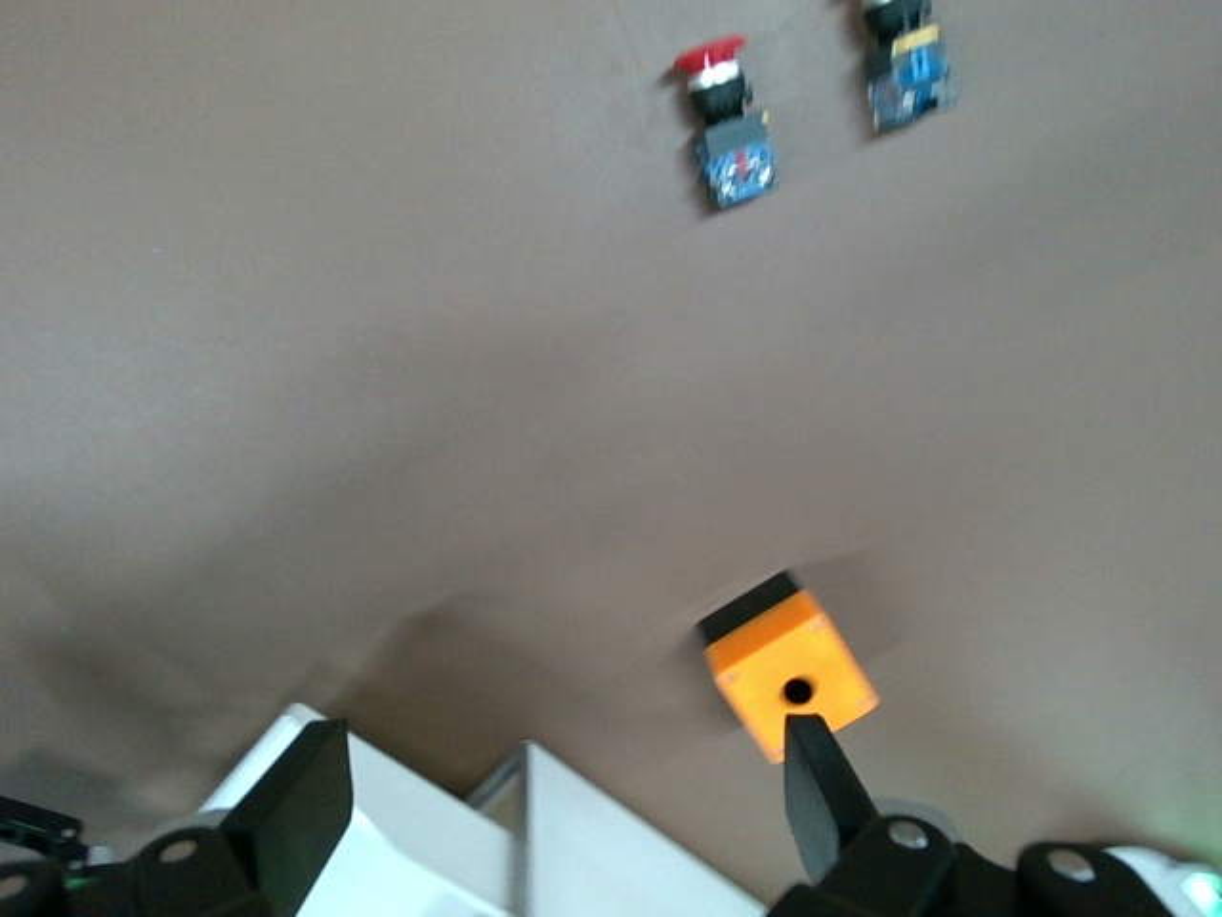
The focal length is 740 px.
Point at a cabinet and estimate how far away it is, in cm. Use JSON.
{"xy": [478, 841], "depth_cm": 41.4}
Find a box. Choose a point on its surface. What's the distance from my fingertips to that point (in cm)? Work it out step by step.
Where the fingertips would meet: pixel (567, 730), depth ≈ 16.4 cm
Box: pixel (787, 667), depth ≈ 43.8 cm
Forward = object depth - fingertip depth = 43.8 - 16.4 = 27.4 cm
Right of the fingertips ≈ 11.3 cm
Down from the fingertips ≈ 6.3 cm
Distance = sqrt(forward^2 + right^2 + down^2) = sqrt(27.4^2 + 11.3^2 + 6.3^2) = 30.3 cm
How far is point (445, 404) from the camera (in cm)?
43.3
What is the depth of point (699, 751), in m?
0.525
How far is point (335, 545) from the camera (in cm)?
45.3
